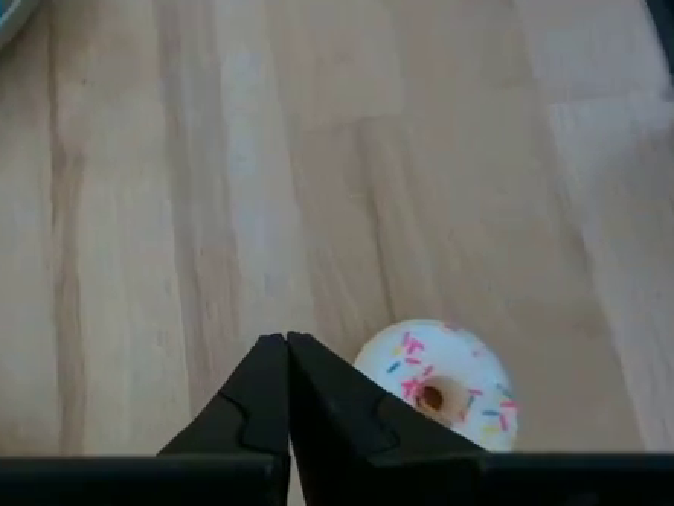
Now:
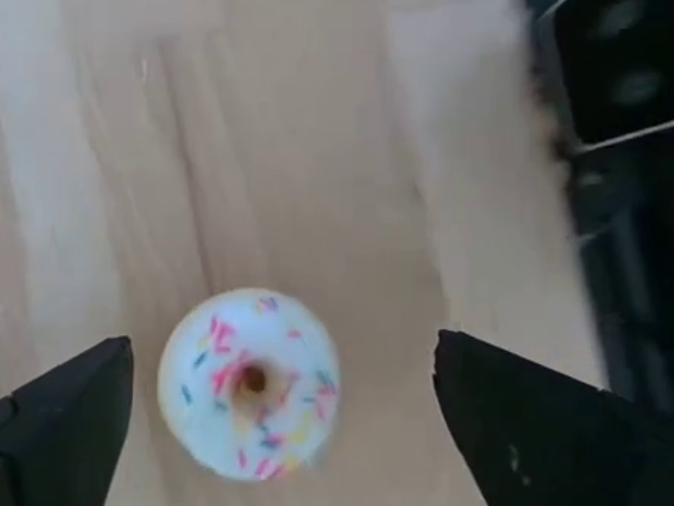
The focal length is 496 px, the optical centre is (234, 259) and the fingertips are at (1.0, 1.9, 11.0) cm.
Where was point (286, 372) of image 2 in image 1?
[467, 390]
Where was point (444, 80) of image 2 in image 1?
[602, 158]
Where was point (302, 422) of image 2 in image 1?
[484, 434]
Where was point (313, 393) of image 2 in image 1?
[496, 407]
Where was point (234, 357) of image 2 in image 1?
[421, 371]
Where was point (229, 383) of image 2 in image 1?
[414, 393]
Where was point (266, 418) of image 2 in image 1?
[449, 427]
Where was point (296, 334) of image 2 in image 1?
[480, 354]
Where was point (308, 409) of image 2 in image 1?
[490, 421]
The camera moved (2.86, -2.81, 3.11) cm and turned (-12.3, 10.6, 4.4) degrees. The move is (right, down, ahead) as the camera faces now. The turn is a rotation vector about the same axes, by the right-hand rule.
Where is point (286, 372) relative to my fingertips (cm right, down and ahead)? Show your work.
In image 1: (467, 390)
Lens distortion: small
With the camera's turn undone = (467, 390) rotated by (12.3, -10.6, -4.4) degrees = (362, 263)
Disparity in y = 263 - 372 = -109 px
Pixels from centre = 263 - 259 = 4 px
Depth = (focal length · move down - pixels from centre · move ahead) / disparity = (496 · (-2.81) - 4 · 3.11) / (-109) = (-1393.76 - 12.44) / (-109) = -1406.2 / (-109) = 12.9 cm
Right of the camera = (x - centre x) · depth / focal length = (286 - 234) · 12.9 / 496 = 1.4 cm
Down from the camera = (y - centre y) · depth / focal length = (372 - 259) · 12.9 / 496 = 2.9 cm
From the fingertips = (right, down, depth) - fingertips = (1.4, 2.9, 12.9) - (1.0, 1.9, 11.0) = (0.4, 1.0, 1.9) cm
If I closed now, would that point be between the fingertips? maybe
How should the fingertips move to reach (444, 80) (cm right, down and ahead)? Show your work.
In image 1: (602, 158)
Lens distortion: small
With the camera's turn undone = (602, 158) rotated by (12.3, -10.6, -4.4) degrees = (483, 34)
Disparity in y = 34 - 80 = -46 px
Pixels from centre = 34 - 259 = -225 px
Depth = (focal length · move down - pixels from centre · move ahead) / disparity = (496 · (-2.81) - (-225) · 3.11) / (-46) = (-1393.76 - (-699.75)) / (-46) = -694.01 / (-46) = 15.1 cm
Right of the camera = (x - centre x) · depth / focal length = (444 - 234) · 15.1 / 496 = 6.4 cm
Down from the camera = (y - centre y) · depth / focal length = (80 - 259) · 15.1 / 496 = -5.4 cm
From the fingertips = (right, down, depth) - fingertips = (6.4, -5.4, 15.1) - (1.0, 1.9, 11.0) = (5.4, -7.3, 4.1) cm
If I closed now, would that point be between the fingertips? no
